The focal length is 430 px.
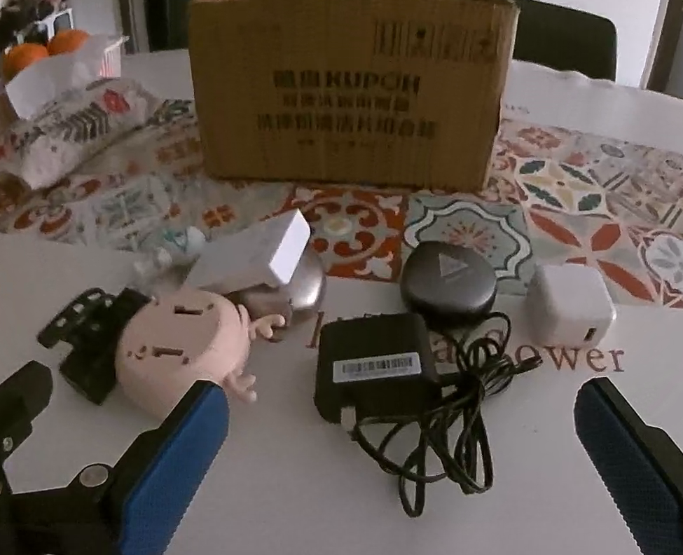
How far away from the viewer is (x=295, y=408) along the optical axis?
0.203 meters

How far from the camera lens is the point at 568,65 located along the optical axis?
2.458ft

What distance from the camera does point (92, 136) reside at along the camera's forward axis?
382mm

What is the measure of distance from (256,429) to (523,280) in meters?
0.184

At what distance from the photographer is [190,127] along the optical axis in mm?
444

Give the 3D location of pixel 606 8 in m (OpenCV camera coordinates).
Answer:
(0.922, -0.973, 1.110)

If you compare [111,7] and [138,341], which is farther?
[111,7]

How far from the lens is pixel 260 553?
0.151 metres

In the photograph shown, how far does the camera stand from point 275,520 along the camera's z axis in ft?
0.533

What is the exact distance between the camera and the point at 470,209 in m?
0.317

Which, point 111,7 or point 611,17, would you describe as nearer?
point 611,17

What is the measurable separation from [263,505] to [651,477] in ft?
0.503

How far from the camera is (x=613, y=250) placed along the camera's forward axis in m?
0.278

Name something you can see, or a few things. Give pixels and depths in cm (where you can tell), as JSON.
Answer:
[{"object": "tangled black cable", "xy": [468, 408]}, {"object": "patterned table runner", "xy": [639, 206], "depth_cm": 32.3}, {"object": "white cube charger", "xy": [573, 304], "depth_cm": 20.6}, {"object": "dark oval case", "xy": [448, 277], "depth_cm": 22.5}, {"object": "open brown cardboard box", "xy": [352, 90], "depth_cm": 28.3}]

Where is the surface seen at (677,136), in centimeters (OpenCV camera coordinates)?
(47.7, -20.2, 45.7)

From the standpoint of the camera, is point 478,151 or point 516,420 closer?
point 516,420

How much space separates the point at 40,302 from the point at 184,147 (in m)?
0.219

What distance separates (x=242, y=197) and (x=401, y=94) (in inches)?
5.72
